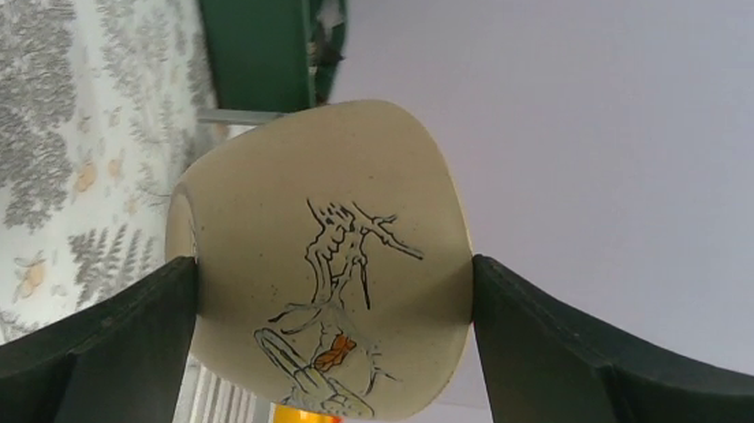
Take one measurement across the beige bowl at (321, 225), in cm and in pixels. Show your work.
Real span ≈ 8.9 cm
Opposite edges: (285, 117), (360, 418)
Span in the image = √((360 − 285)² + (418 − 117)²) = 310 px
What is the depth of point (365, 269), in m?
0.138
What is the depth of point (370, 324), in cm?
14.0
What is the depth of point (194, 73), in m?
0.404
